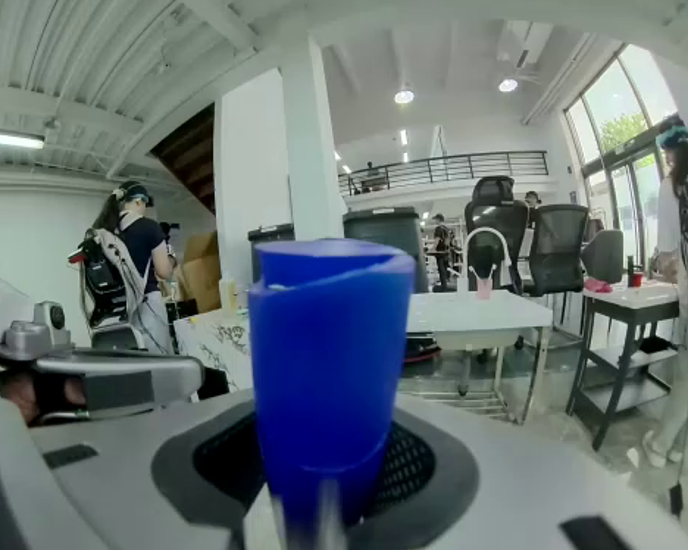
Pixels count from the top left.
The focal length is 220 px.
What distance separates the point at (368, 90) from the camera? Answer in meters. Seen from the camera, the point at (368, 90) lies at a depth of 5.187 meters.
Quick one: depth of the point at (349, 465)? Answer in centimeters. The point at (349, 465) sits 6.5 centimeters from the camera.
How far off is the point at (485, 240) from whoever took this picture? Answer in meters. Looking through the camera, the point at (485, 240) is about 1.281 meters away.
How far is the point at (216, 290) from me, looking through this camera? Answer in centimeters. From where the picture was taken, the point at (216, 290) is about 171.7 centimeters away.
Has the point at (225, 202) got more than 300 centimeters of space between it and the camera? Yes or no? no
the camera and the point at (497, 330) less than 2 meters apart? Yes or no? yes
